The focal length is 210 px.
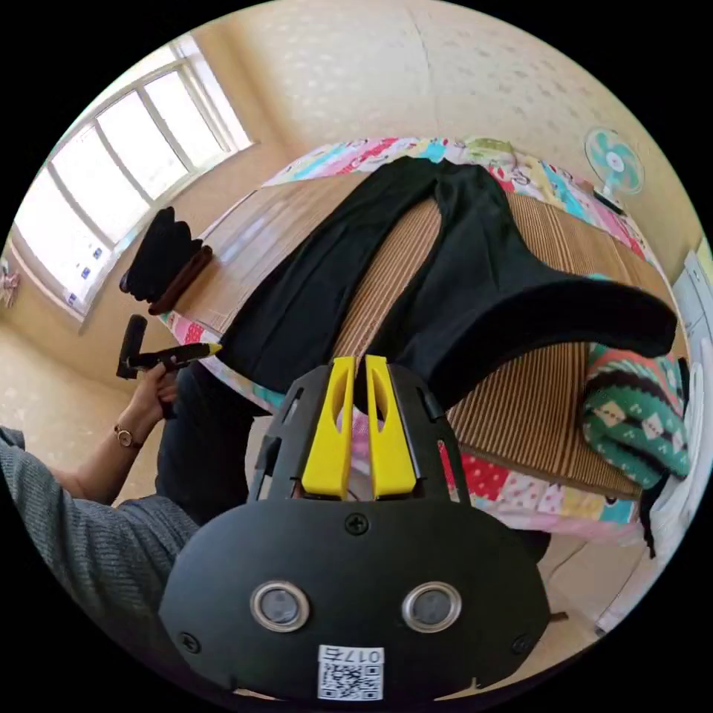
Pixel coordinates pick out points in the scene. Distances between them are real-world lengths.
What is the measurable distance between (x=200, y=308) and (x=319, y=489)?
2.128 feet

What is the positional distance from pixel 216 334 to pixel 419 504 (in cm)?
49.4

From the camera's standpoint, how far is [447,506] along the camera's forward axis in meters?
0.047

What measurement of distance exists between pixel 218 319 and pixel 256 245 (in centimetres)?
28.2

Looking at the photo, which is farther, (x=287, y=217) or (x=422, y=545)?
(x=287, y=217)

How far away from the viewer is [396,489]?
0.194ft

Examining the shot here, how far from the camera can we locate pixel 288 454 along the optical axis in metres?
0.067

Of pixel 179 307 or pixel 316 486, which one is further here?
pixel 179 307

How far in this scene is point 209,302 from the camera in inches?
19.09

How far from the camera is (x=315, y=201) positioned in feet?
1.869

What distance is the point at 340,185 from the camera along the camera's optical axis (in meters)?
0.584

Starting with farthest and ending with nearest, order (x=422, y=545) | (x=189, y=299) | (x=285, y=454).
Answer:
(x=189, y=299)
(x=285, y=454)
(x=422, y=545)

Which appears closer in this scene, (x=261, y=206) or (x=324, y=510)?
(x=324, y=510)

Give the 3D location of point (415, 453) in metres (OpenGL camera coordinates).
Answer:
(0.021, -0.031, -0.069)

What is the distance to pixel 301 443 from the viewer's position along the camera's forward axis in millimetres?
71

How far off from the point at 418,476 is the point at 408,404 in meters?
0.033

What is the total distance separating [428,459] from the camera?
0.217 feet

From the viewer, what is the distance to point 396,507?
48 millimetres

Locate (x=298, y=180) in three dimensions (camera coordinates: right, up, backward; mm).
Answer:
(-283, 883, -745)

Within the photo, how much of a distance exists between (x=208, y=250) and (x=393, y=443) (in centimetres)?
92.6

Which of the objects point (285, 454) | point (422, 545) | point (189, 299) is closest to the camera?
point (422, 545)

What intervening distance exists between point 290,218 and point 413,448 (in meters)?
0.739

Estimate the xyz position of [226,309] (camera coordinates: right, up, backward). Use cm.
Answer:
(-31.7, 13.3, -43.7)
